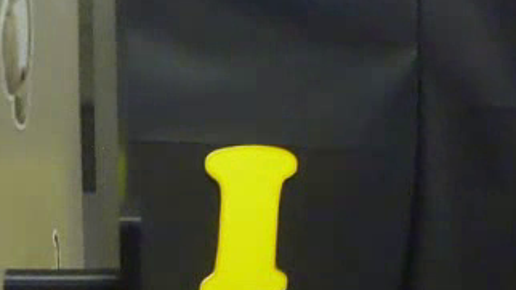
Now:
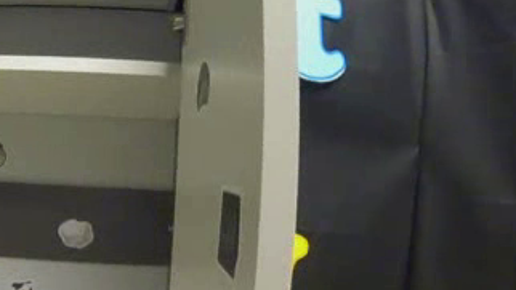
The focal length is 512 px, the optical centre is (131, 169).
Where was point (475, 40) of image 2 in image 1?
out of view
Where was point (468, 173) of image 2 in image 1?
[474, 77]
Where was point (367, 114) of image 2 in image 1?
[353, 13]
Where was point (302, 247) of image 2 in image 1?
[291, 165]
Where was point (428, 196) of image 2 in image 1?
[432, 104]
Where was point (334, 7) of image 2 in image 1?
out of view
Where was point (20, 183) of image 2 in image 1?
out of view
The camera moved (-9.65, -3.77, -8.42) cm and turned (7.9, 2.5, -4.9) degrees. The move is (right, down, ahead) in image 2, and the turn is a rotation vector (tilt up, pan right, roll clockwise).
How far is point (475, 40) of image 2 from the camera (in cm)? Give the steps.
Match in image 1: out of view, so can't triangulate
Depth by eye ≈ 91.9 cm
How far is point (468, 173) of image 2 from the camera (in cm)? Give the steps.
Match in image 1: (474, 77)
Lens distortion: too large to triangulate
Depth by eye ≈ 91.1 cm
